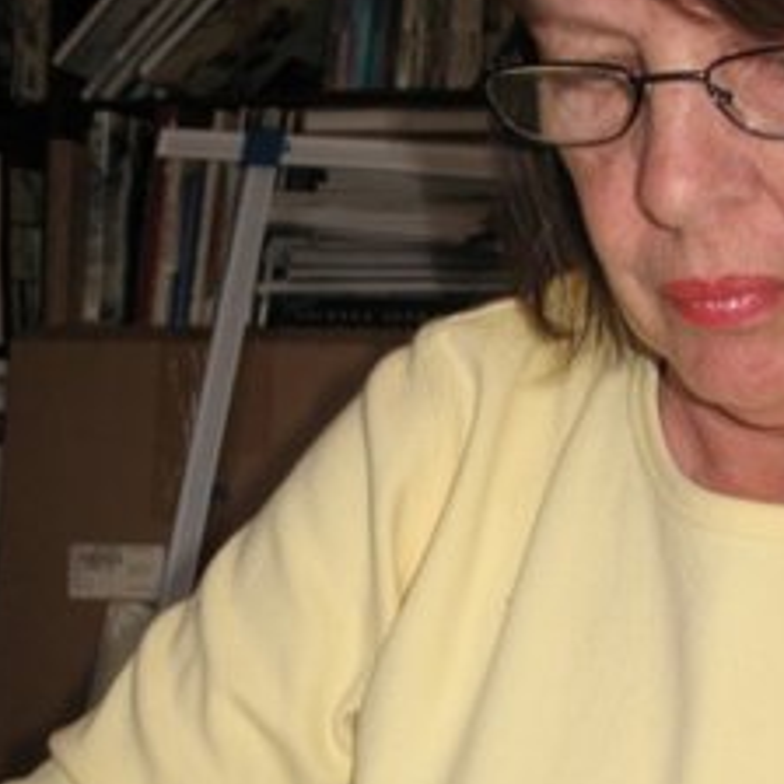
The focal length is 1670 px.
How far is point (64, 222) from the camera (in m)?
2.373
